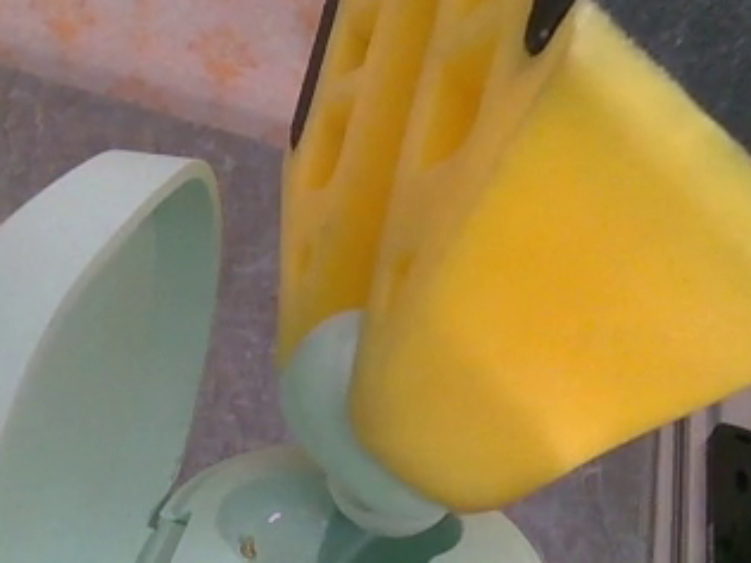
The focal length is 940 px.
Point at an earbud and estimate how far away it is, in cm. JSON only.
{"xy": [345, 409], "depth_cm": 8.0}
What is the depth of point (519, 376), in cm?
7.3
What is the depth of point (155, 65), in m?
0.771
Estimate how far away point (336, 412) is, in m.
0.081
